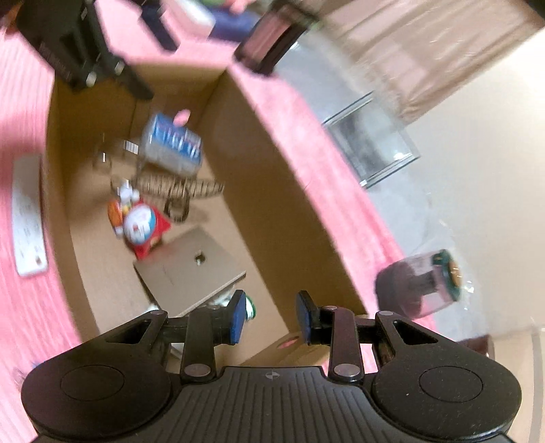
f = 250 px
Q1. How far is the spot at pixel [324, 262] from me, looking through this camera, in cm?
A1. 23.1 cm

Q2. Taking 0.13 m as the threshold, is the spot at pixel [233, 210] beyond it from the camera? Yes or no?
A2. Yes

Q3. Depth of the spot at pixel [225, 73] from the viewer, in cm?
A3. 26.3 cm

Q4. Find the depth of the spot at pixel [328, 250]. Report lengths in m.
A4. 0.225 m

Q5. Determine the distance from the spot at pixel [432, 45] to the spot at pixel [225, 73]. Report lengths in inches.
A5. 73.7 in

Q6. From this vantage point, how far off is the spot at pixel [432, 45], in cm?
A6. 114.4 cm

